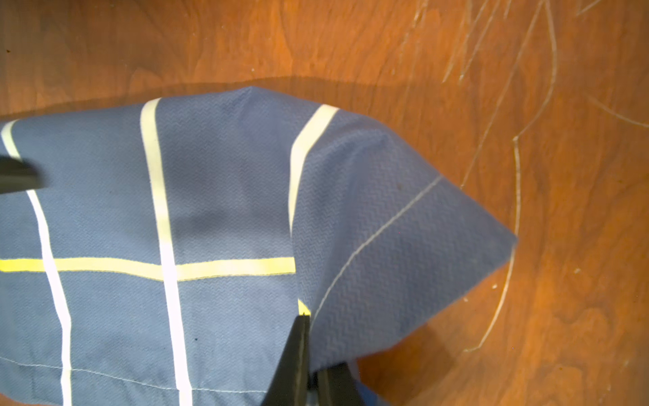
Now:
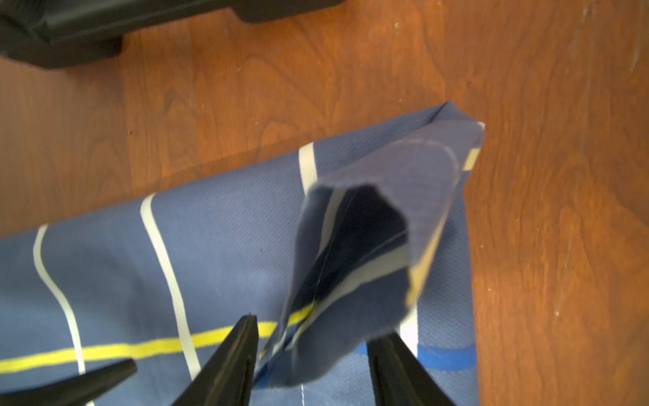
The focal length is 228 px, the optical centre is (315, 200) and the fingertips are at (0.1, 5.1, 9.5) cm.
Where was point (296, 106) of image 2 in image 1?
[162, 56]
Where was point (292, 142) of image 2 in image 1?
[156, 93]
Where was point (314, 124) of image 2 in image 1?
[177, 78]
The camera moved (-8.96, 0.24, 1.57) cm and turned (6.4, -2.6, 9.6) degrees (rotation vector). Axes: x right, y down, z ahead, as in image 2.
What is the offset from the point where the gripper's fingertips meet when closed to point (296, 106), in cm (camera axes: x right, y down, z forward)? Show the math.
Match in image 1: (162, 56)
Lens distortion: small
With the camera's turn undone = (162, 56) rotated by (-6.4, 2.6, -9.6) degrees = (166, 117)
Disparity in x = 166 - 296 = -130 px
Pixels from centre = 166 - 315 = -149 px
Depth = (focal length × move right - pixels from centre × move ahead) / disparity = (228 × (-8.96) - (-149) × 1.57) / (-130) = (-2042.88 - (-233.93)) / (-130) = -1808.95 / (-130) = 13.9 cm
Right of the camera ≈ -1.2 cm
Down from the camera ≈ -5.3 cm
Offset = (right, down, depth) - fingertips = (-1.2, -5.3, 13.9) - (0.1, 5.1, 9.5) = (-1.3, -10.4, 4.4) cm
Is that point where the fingertips would close? no
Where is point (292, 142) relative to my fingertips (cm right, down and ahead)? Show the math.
Match in image 1: (156, 93)
Lens distortion: small
With the camera's turn undone = (156, 93) rotated by (-6.4, 2.6, -9.6) degrees = (164, 150)
Disparity in x = 164 - 292 = -128 px
Pixels from centre = 164 - 315 = -151 px
Depth = (focal length × move right - pixels from centre × move ahead) / disparity = (228 × (-8.96) - (-151) × 1.57) / (-128) = (-2042.88 - (-237.07)) / (-128) = -1805.81 / (-128) = 14.1 cm
Right of the camera ≈ -1.4 cm
Down from the camera ≈ -3.3 cm
Offset = (right, down, depth) - fingertips = (-1.4, -3.3, 14.1) - (0.1, 5.1, 9.5) = (-1.5, -8.4, 4.6) cm
Is that point where the fingertips would close? no
